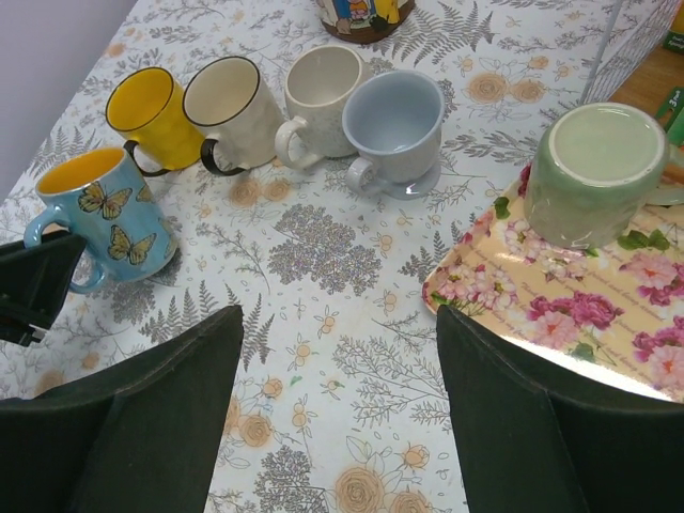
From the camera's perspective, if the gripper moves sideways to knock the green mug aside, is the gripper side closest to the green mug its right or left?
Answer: right
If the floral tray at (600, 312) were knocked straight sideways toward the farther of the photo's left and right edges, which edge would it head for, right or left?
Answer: left
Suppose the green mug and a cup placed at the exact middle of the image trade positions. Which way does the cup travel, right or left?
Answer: right
